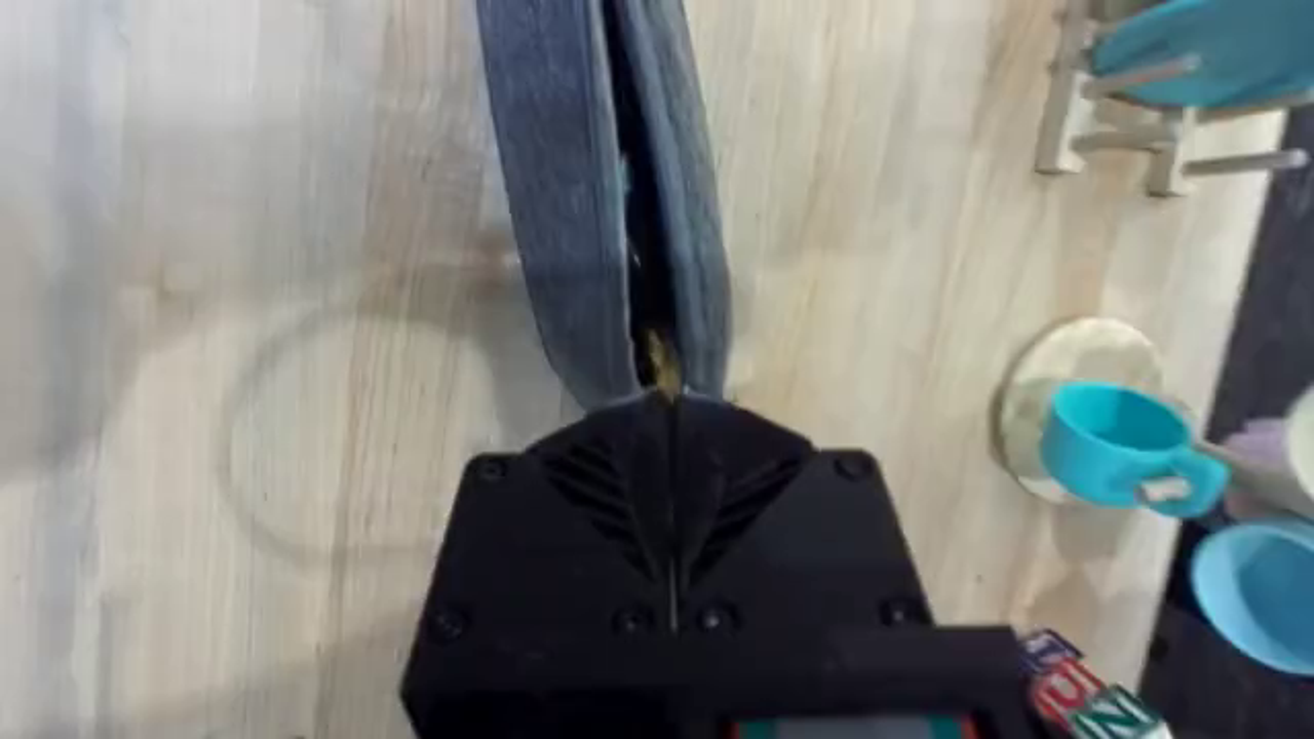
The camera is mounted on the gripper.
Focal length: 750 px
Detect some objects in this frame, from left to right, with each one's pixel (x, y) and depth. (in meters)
1. round wooden coaster: [1097, 349]; 0.390 m
2. turquoise cup: [1099, 442]; 0.314 m
3. blue plate: [1251, 52]; 0.309 m
4. turquoise cup: [1253, 581]; 0.308 m

